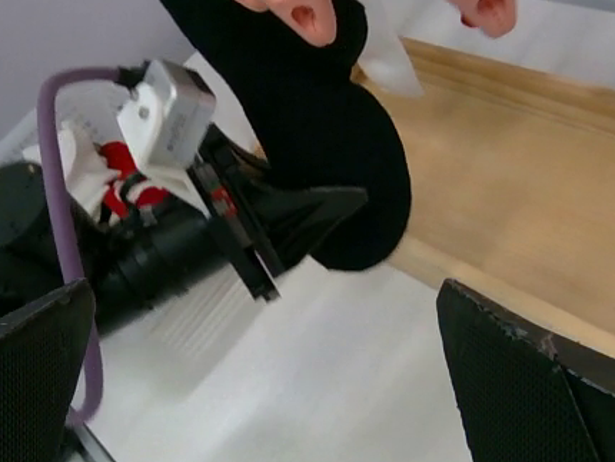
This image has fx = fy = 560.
What's the camera's distance to pixel <178, 232>?
Pixel <178, 232> sits about 31.8 cm away.
Which would the camera see as farther away: pixel <522, 346> or pixel <222, 435>?
Pixel <222, 435> lies farther out.
i need the depth for pixel <103, 406>
Around 56.2 cm.
How far does the camera sit from pixel <236, 165>?
32.1 cm from the camera.
I'm trying to tell which is farther from the camera, pixel <7, 246> or pixel <349, 249>.
My answer is pixel <349, 249>.
Pixel <178, 232> to pixel <236, 165>, how far?
Looks like 5.1 cm.
